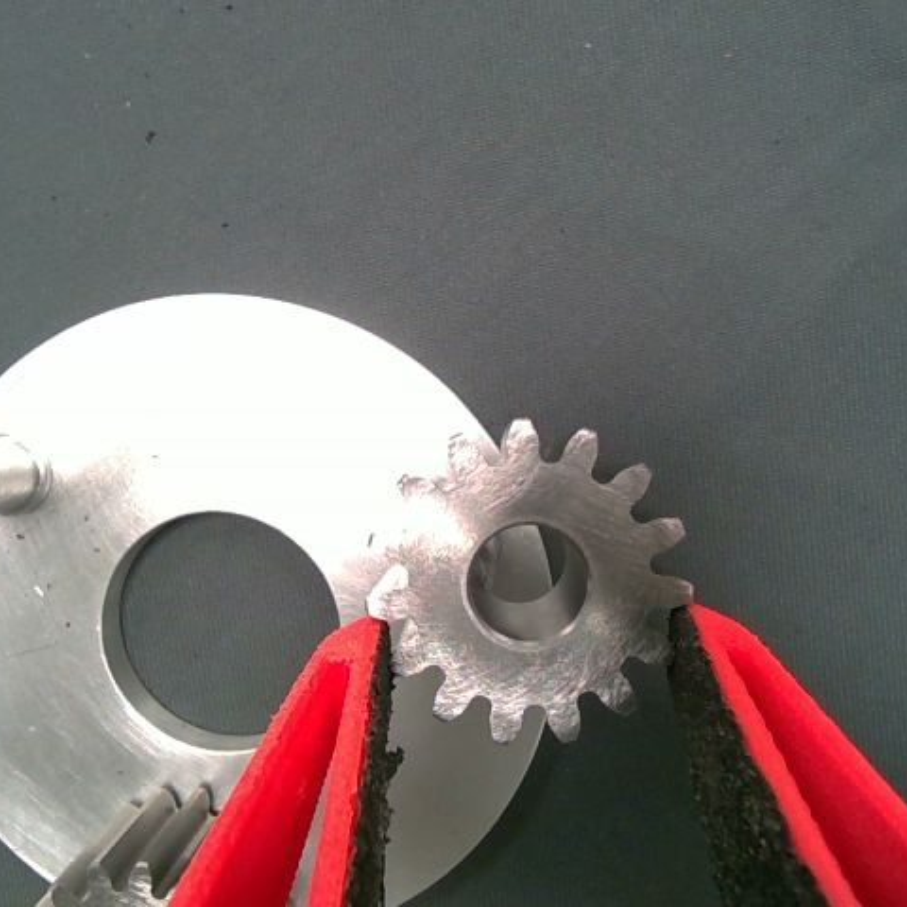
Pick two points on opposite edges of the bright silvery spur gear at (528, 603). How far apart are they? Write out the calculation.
Actual span ≈ 3.9 cm
Edges: (493, 733), (575, 435)
Span in the image = √((575 - 493)² + (733 - 435)²) = 309 px
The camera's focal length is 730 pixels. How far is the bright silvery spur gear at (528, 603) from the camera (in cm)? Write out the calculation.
Depth = focal length · actual span / span in the image = 730 · 3.9 / 309 = 9.2 cm
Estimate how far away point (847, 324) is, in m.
0.144
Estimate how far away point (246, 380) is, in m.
0.143
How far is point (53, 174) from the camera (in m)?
0.148
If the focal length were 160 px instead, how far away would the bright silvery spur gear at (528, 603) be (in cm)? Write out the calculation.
Depth = focal length · actual span / span in the image = 160 · 3.9 / 309 = 2.0 cm
